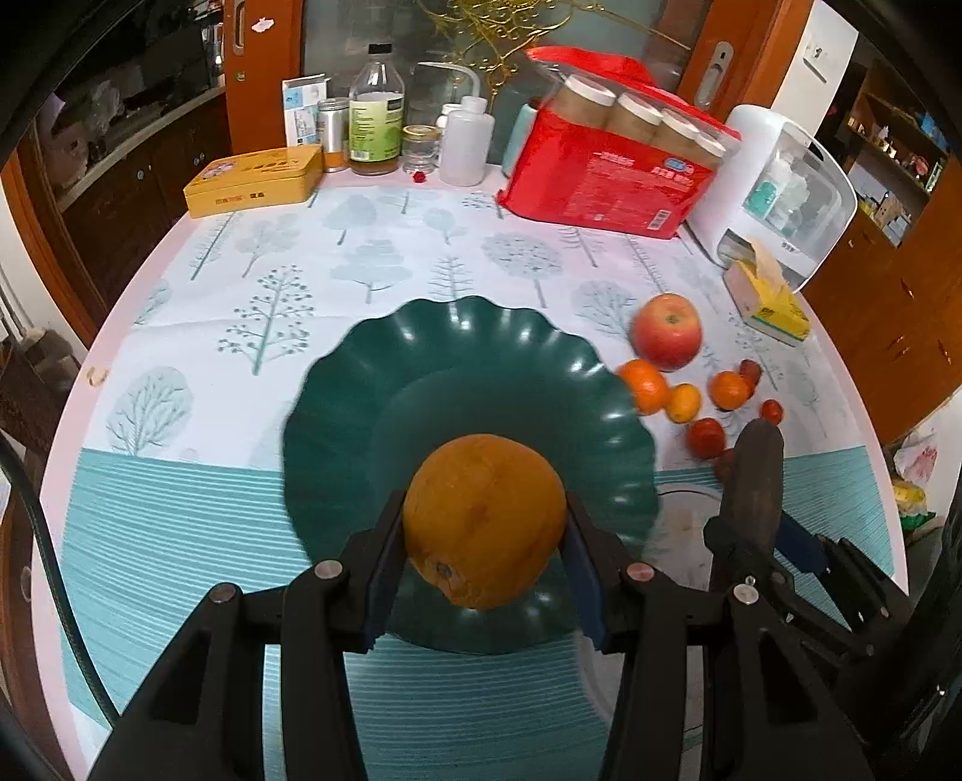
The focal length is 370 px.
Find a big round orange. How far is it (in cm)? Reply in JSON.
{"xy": [484, 517], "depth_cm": 9.3}
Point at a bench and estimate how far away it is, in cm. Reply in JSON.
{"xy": [241, 271], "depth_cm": 29.5}
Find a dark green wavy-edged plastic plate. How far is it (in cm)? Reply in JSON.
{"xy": [337, 421], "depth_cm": 22.4}
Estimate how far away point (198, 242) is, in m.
0.312
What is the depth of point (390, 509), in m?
0.106
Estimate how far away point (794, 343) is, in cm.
40.9
